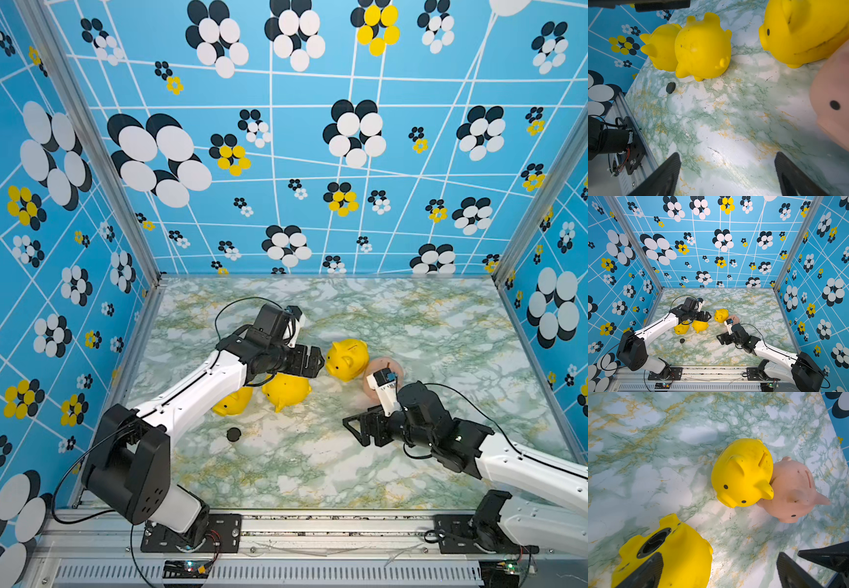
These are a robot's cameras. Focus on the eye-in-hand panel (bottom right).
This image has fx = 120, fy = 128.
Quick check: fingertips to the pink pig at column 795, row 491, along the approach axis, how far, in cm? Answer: about 11.4 centimeters
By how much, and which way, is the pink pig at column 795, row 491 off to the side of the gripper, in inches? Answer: right by 5.1 inches
